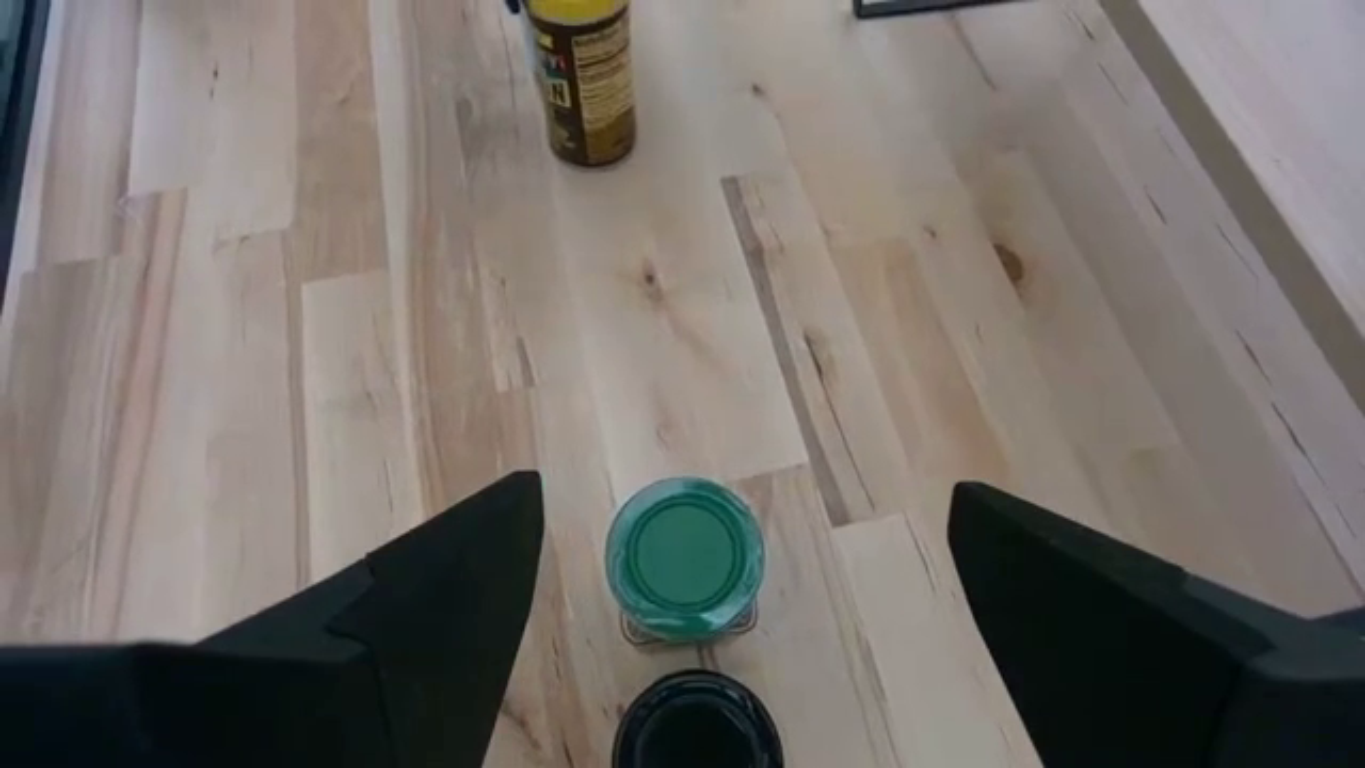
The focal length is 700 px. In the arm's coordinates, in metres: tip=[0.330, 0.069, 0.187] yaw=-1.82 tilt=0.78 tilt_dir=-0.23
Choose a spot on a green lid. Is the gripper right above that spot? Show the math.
Green lid: at (685, 542)
Going straight down, the gripper lands at: (728, 589)
Error right in the picture ≈ -0.011 m
Error up in the picture ≈ 0.013 m
Picture right, in the arm's axes = (cos(yaw), sin(yaw)) = (cos(-1.82), sin(-1.82)) = (-0.247, -0.969)
Picture up, in the arm's axes = (-sin(yaw), cos(yaw)) = (0.969, -0.247)
Move = error right × picture right + error up × picture up = -0.011 × (-0.247, -0.969) + 0.013 × (0.969, -0.247) = (0.015, 0.007) m
New position = tip + move = (0.330, 0.069) + (0.015, 0.007) = (0.345, 0.076) m
Distance to move = √(0.015² + 0.007²) = 0.017 m
Lined up (within 0.02 m)? 0.017 < 0.02, so yes
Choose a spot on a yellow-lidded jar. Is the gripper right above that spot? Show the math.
Yellow-lidded jar: at (593, 92)
Going straight down, the gripper lands at: (728, 589)
Error right in the picture ≈ -0.057 m
Error up in the picture ≈ 0.233 m
Picture right, in the arm's axes = (cos(yaw), sin(yaw)) = (cos(-1.82), sin(-1.82)) = (-0.247, -0.969)
Picture up, in the arm's axes = (-sin(yaw), cos(yaw)) = (0.969, -0.247)
Move = error right × picture right + error up × picture up = -0.057 × (-0.247, -0.969) + 0.233 × (0.969, -0.247) = (0.240, -0.002) m
New position = tip + move = (0.330, 0.069) + (0.240, -0.002) = (0.570, 0.067) m
Distance to move = √(0.240² + (-0.002)²) = 0.240 m
Lined up (within 0.02 m)? 0.240 ≥ 0.02, so no
